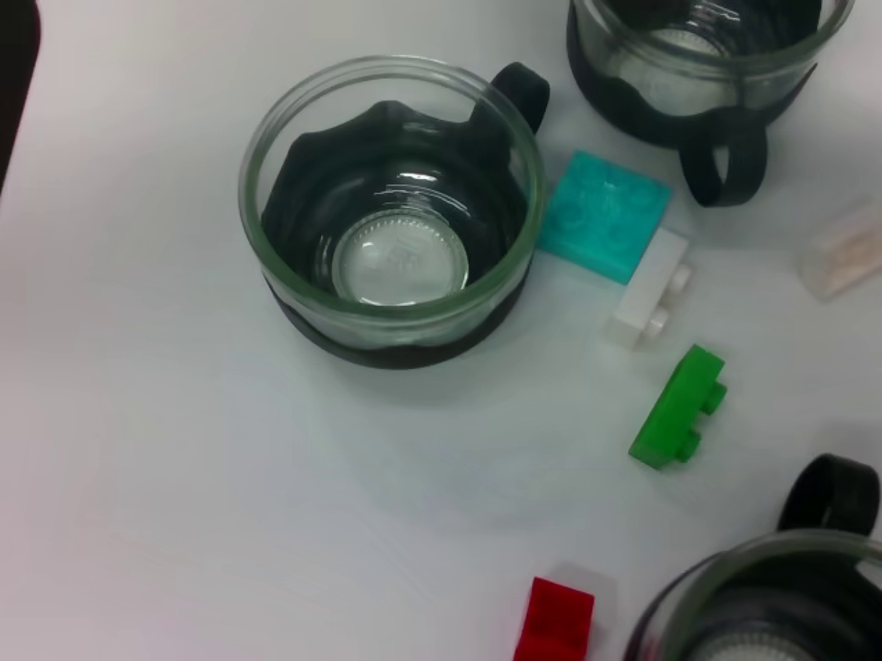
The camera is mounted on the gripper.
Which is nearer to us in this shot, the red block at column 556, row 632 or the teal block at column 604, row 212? the red block
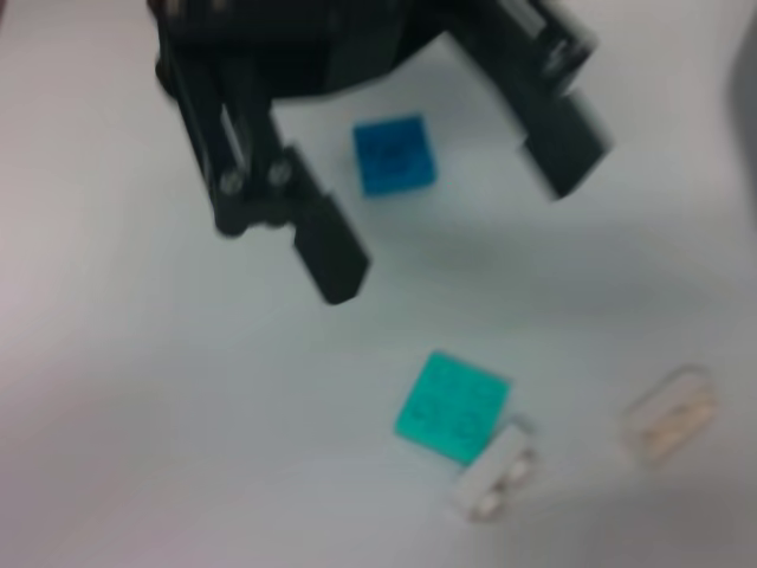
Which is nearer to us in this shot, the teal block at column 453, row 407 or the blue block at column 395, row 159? the teal block
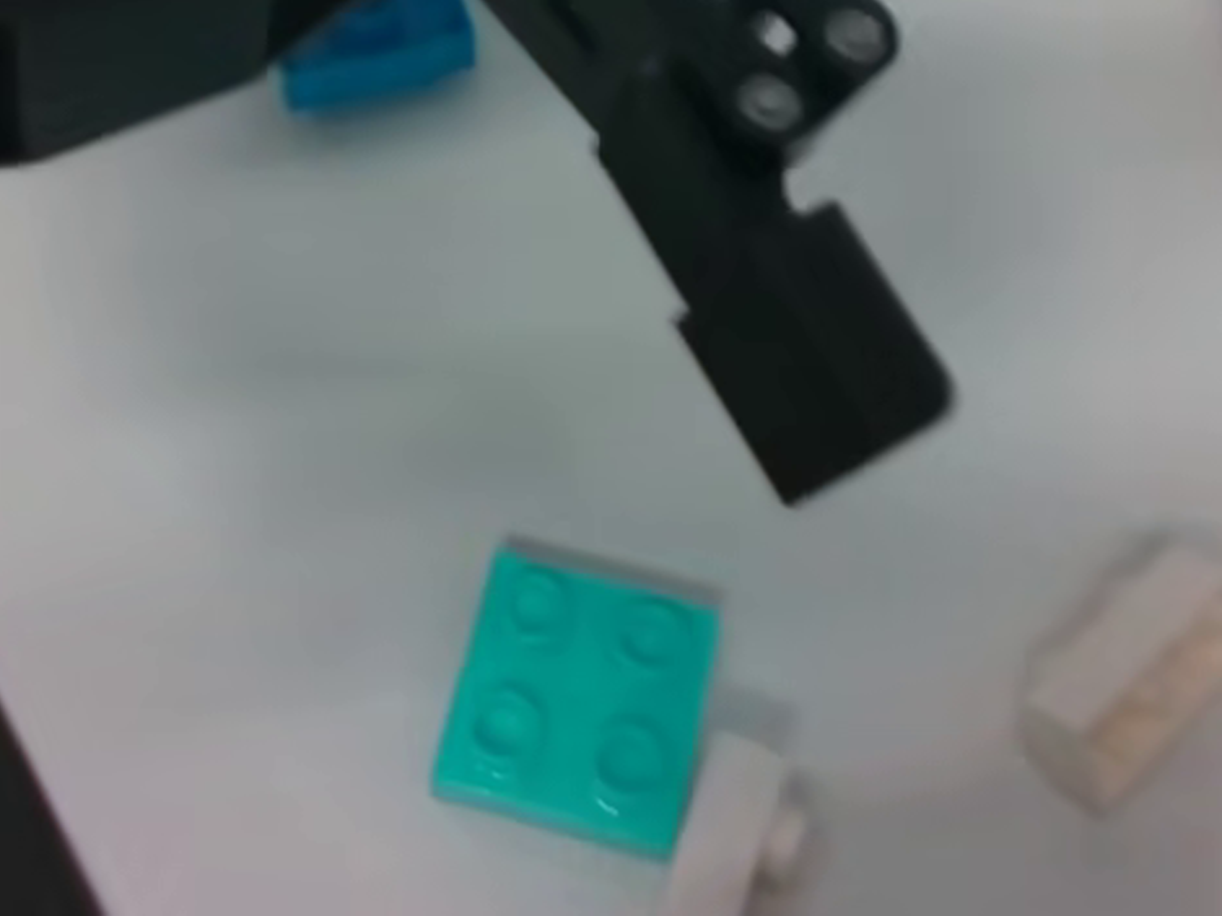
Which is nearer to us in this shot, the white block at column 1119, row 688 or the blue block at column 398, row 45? the white block
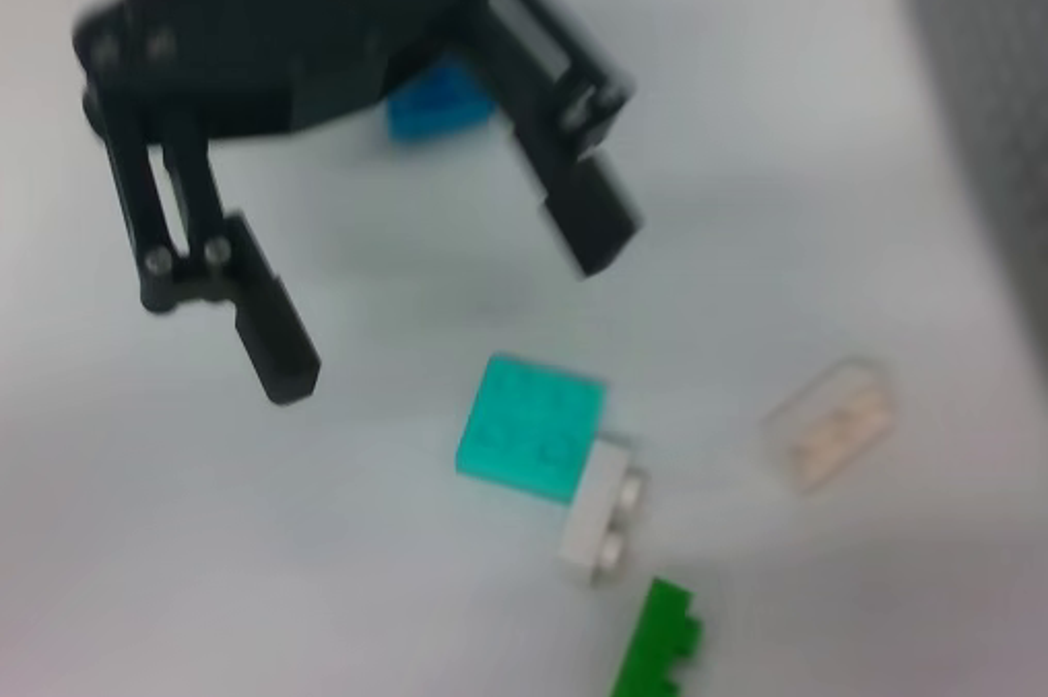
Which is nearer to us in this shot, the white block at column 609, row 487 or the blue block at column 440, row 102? the white block
